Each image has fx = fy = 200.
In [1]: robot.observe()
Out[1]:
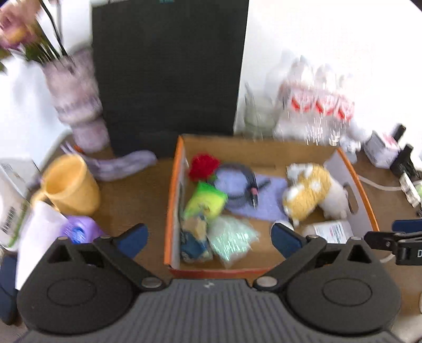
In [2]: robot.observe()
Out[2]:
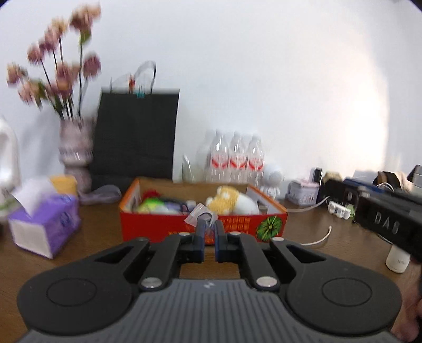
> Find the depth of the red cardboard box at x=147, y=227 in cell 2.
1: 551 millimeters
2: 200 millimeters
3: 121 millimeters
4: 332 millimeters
4
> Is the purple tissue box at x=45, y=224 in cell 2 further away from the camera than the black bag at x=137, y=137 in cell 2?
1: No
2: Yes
1
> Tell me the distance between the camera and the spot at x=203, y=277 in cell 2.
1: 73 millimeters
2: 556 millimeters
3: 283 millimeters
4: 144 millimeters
3
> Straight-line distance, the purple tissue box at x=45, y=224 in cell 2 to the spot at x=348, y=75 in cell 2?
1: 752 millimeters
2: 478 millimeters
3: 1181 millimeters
3
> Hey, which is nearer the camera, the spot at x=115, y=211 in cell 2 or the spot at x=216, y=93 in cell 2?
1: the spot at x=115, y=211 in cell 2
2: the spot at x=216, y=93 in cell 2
1
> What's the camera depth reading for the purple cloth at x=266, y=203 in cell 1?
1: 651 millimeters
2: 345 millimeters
2
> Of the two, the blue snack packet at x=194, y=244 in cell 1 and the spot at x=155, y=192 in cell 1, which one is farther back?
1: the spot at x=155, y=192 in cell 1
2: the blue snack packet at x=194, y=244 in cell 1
1
